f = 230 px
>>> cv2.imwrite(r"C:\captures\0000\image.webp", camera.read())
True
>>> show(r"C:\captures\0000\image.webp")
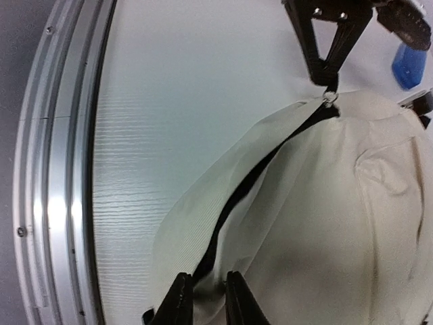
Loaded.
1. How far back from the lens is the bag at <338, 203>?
roughly 24.5 cm
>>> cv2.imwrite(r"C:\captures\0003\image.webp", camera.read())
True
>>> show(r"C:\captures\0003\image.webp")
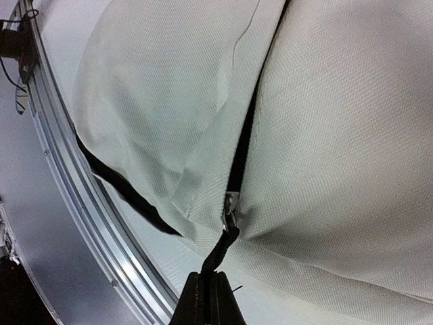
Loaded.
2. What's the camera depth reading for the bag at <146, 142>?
roughly 14.1 cm
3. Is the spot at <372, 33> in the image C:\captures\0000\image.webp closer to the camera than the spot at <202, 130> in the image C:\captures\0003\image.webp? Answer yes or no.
no
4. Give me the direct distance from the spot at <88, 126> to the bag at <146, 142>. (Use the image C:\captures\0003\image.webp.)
roughly 7.7 cm
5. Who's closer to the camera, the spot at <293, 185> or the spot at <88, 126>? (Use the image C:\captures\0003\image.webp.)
the spot at <293, 185>
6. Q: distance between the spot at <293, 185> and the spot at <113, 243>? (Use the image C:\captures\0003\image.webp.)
roughly 28.4 cm
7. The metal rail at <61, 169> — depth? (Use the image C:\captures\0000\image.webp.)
roughly 20.0 cm
